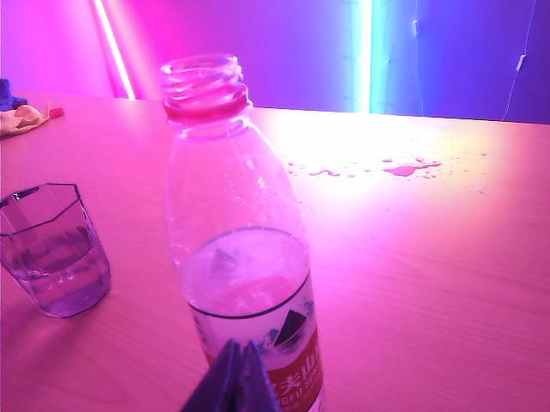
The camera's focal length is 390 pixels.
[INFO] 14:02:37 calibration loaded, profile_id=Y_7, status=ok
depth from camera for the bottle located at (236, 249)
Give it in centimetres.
Roughly 17cm.
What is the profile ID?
The profile ID is Y_7.
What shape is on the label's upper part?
There is a dark triangular, mountain-like shape on it.
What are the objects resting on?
A wood-grain table under pink light.
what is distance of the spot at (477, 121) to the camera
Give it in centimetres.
Roughly 61cm.
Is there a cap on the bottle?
No, it's open.
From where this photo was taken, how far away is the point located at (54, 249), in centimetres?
Roughly 32cm.
